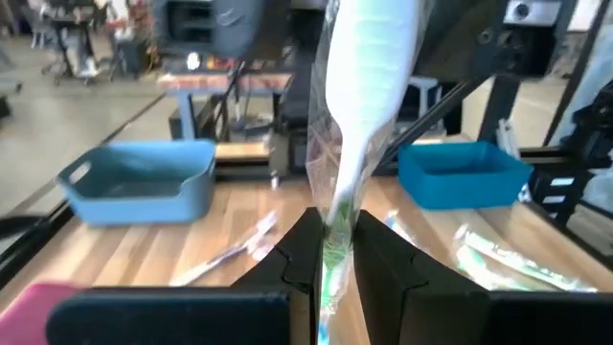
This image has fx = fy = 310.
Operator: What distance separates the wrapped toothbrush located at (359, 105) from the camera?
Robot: That's 8.2 cm.
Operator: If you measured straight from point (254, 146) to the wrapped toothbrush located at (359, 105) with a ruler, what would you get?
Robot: Estimated: 63.5 cm.
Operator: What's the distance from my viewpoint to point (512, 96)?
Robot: 55.5 cm from the camera.
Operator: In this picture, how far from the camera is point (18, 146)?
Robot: Estimated at 293.3 cm.
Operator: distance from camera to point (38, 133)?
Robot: Roughly 320.2 cm.
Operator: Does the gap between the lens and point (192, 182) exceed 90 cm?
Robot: No.
